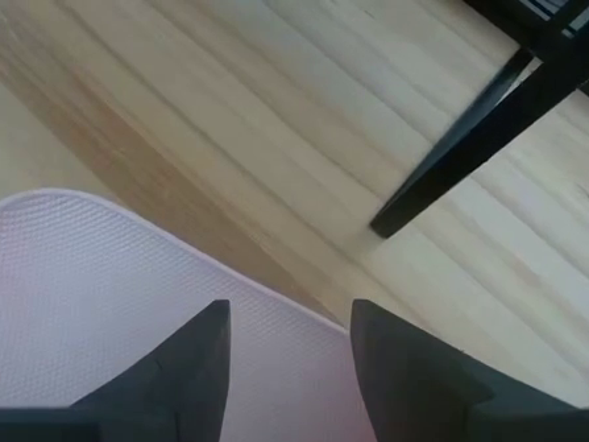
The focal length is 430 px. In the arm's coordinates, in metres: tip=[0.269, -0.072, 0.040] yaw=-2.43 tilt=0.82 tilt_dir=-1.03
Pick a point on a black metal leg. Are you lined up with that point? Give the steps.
Black metal leg: pixel (471, 132)
Where the gripper would land if lowered straight down: (270, 338)
Offset right in the image ≈ 0.061 m
Offset up in the image ≈ 0.063 m
Image right, in the arm's axes = (cos(yaw), sin(yaw)) = (cos(-2.43), sin(-2.43)) = (-0.757, -0.653)
Image up, in the arm's axes = (-sin(yaw), cos(yaw)) = (0.653, -0.757)
Move = offset right × image right + offset up × image up = 0.061 × (-0.757, -0.653) + 0.063 × (0.653, -0.757) = (-0.005, -0.088) m
Goal = tip + move = (0.269, -0.072) + (-0.005, -0.088) = (0.264, -0.160) m
Length of the move = √((-0.005)² + (-0.088)²) = 0.088 m
Lined up (within 0.02 m)? 0.088 ≥ 0.02, so no
